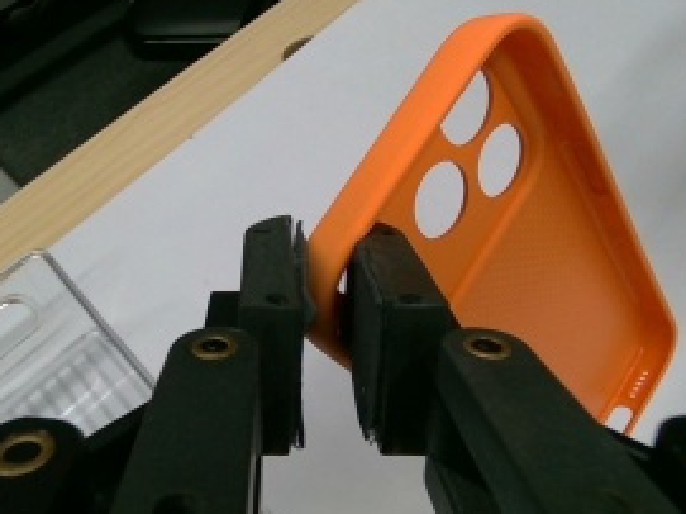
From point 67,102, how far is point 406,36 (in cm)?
135.8

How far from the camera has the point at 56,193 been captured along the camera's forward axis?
1.344 feet

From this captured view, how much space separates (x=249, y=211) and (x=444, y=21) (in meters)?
0.237

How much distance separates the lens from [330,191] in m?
0.360

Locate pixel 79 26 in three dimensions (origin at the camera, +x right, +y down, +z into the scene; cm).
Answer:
(-86.1, -75.5, 172.2)

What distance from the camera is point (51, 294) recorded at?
0.317 metres

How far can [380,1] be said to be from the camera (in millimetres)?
481

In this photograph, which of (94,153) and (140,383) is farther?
(94,153)

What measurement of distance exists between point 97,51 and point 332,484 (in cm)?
172.5

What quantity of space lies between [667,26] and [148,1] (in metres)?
0.838

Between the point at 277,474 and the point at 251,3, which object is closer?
the point at 277,474

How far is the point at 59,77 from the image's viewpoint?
1566 millimetres

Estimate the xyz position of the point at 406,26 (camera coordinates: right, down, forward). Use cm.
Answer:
(5.0, -18.8, 45.8)

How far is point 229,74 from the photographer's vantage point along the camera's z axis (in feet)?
1.570

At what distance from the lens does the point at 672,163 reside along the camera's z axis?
0.352m

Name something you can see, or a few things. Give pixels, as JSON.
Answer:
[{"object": "case", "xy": [522, 216]}]

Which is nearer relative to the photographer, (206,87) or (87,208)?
(87,208)

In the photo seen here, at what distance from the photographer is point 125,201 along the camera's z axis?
0.370 m
